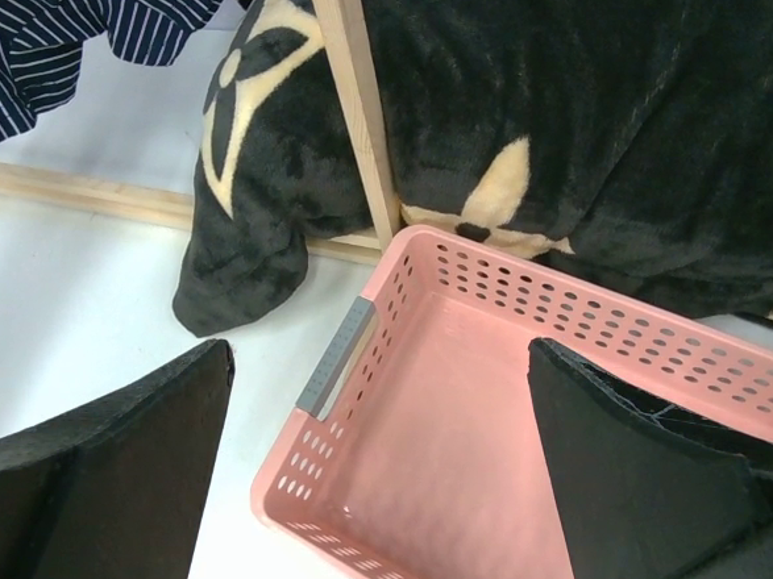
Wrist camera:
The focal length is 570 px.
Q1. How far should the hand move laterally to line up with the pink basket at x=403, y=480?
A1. right 1.5 cm

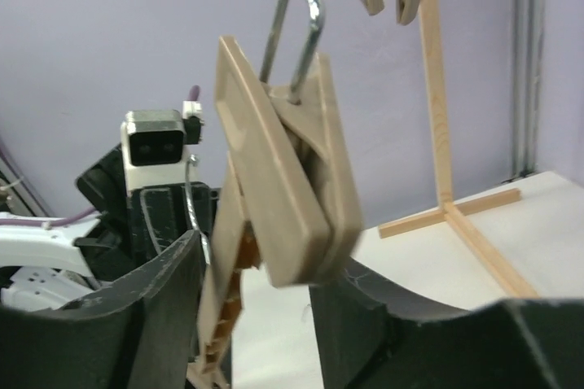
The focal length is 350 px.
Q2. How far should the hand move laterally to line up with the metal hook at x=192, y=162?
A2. left 5.2 cm

